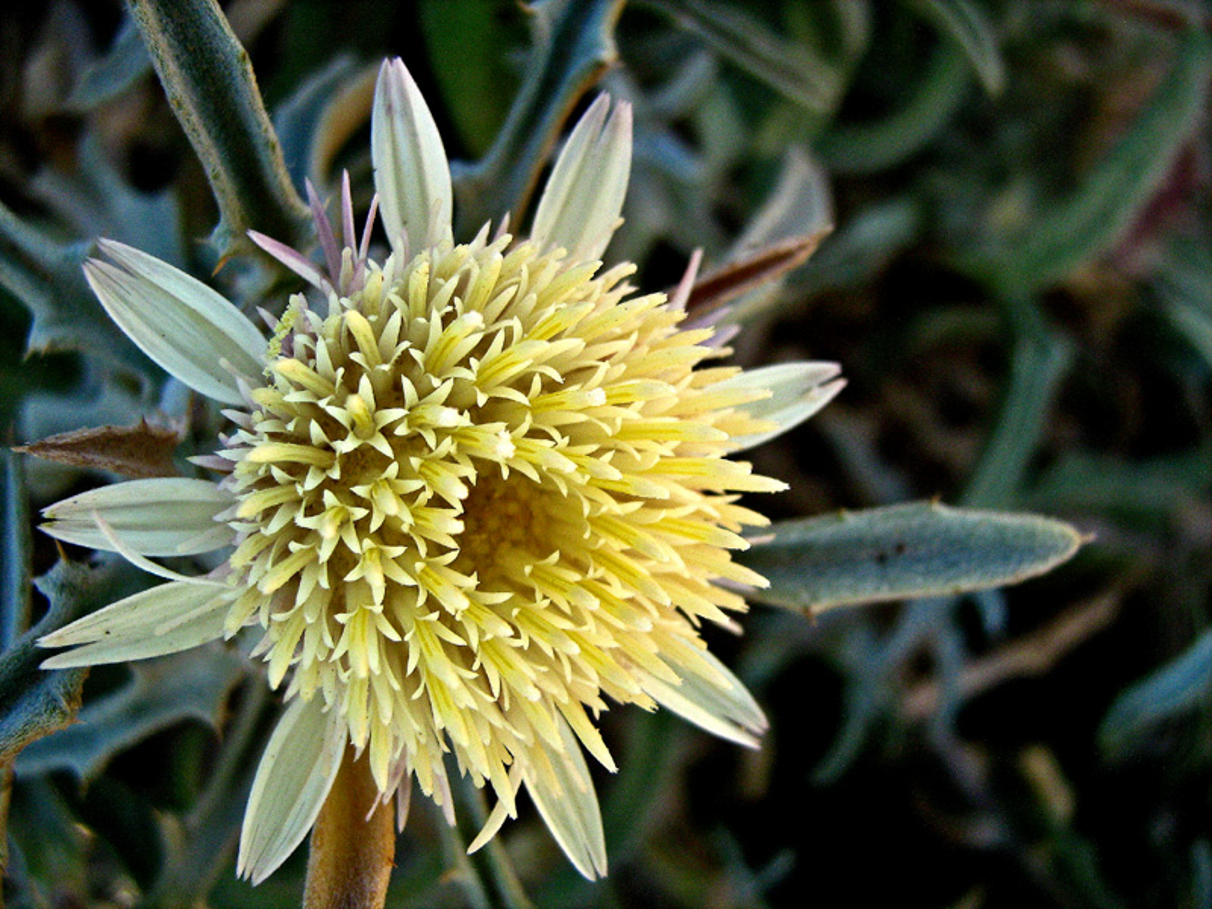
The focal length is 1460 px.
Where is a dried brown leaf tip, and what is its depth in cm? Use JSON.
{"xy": [112, 449], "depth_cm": 5.7}
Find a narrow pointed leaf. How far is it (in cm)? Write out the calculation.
Position in the image: (903, 555)
Endpoints: (749, 567), (1079, 540)
Size in the image = sqrt((1079 - 749)**2 + (567 - 540)**2) = 331 px
Physical size ~ 1.6 cm
Depth = focal length * physical size / size in the image = 1460 * 1.6 / 331 = 7.1 cm
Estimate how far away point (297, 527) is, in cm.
5.8
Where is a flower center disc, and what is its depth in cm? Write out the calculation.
Position in the image: (487, 505)
Endpoints: (323, 696), (659, 296)
Size in the image = sqrt((659 - 323)**2 + (696 - 296)**2) = 522 px
Physical size ~ 2.1 cm
Depth = focal length * physical size / size in the image = 1460 * 2.1 / 522 = 5.9 cm
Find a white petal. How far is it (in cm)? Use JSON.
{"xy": [146, 517], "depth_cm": 5.8}
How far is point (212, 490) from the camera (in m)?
0.058
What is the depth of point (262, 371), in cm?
5.9
